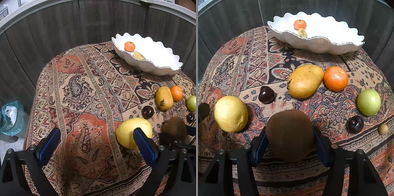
Q1. Which one is less deep in the scene, the scalloped white bowl at column 326, row 45 or the fuzzy brown kiwi at column 290, row 134? Use a full sentence.
A1. Comparing how far the scalloped white bowl at column 326, row 45 and the fuzzy brown kiwi at column 290, row 134 are from the camera, the nearer is the fuzzy brown kiwi.

Q2. How far does the pebbly lemon at column 231, row 113 lie from the point of view of this shot? Use a full sentence.
A2. In camera coordinates, the pebbly lemon at column 231, row 113 has a depth of 10 cm.

Q3. Can you see whether the mandarin at column 300, row 24 or pixel column 338, row 130 is farther from the camera? Use a full sentence.
A3. Checking the mandarin at column 300, row 24 against pixel column 338, row 130, the farther from the camera turns out to be the mandarin at column 300, row 24.

Q4. Which is the closer of the two, pixel column 310, row 40 or the small yellowish fruit at column 302, row 33? Use a full sentence.
A4. Between pixel column 310, row 40 and the small yellowish fruit at column 302, row 33, the one that comes first in depth is pixel column 310, row 40.

Q5. What is the distance between the camera and pixel column 358, row 100? Use a full sentence.
A5. The z-distance from the camera to pixel column 358, row 100 is 14 cm.

Q6. Estimate depth: pixel column 234, row 57. Tell me briefly.
A6. The depth of pixel column 234, row 57 is 22 cm.

Q7. Distance from the fuzzy brown kiwi at column 290, row 134 to the mandarin at column 300, row 24? Use a full sentence.
A7. The vector from the mandarin at column 300, row 24 to the fuzzy brown kiwi at column 290, row 134 has a length of 33 cm.

